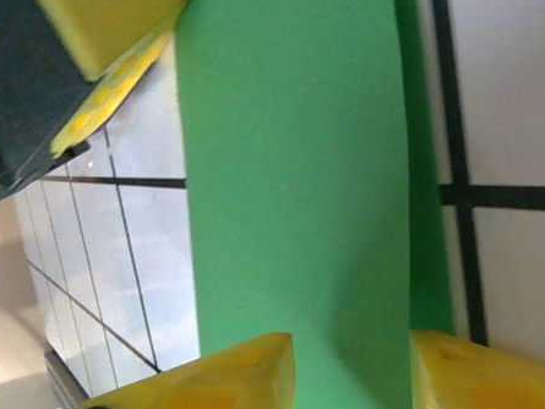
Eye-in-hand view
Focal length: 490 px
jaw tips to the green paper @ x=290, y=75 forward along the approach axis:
44 mm
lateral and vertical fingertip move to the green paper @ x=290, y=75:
Left 13 mm and up 43 mm
